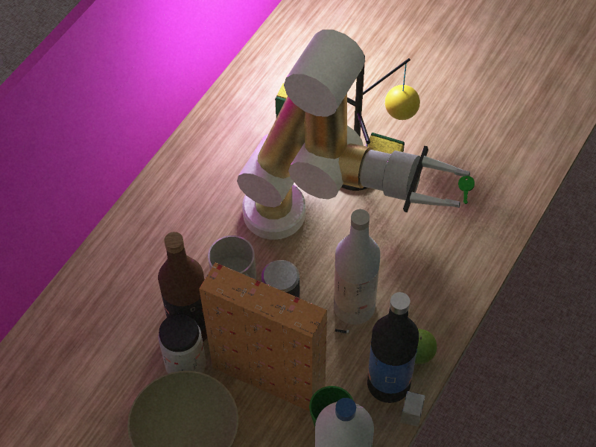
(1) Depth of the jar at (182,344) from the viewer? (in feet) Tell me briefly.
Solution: About 6.2 feet from the camera.
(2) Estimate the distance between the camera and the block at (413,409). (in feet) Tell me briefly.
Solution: About 6.3 feet from the camera.
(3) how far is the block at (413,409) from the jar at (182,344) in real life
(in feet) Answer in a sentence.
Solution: They're about 1.3 feet apart.
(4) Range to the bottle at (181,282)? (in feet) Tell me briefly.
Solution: 6.1 feet from the camera.
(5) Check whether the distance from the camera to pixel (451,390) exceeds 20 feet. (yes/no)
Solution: no
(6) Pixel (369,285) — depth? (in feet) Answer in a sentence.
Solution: I'd estimate 6.4 feet.
